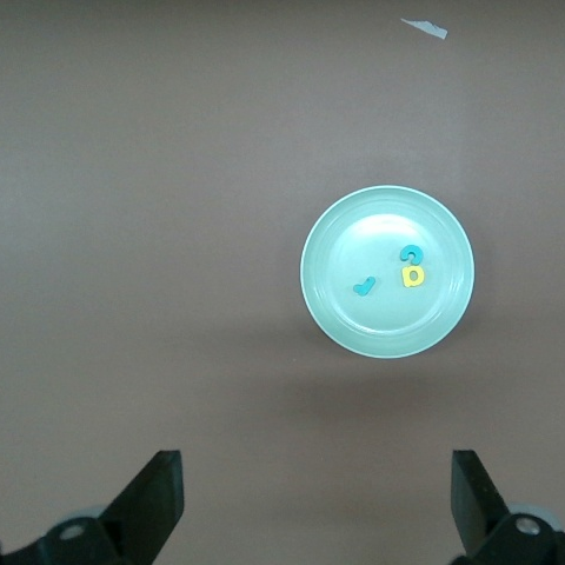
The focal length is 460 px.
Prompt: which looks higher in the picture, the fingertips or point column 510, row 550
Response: In the picture, the fingertips appear higher than point column 510, row 550.

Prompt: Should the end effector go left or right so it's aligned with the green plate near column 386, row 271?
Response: My answer: right.

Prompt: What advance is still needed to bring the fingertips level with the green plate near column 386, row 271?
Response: Estimated 37.9 centimeters.

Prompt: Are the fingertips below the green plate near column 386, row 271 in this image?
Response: Yes.

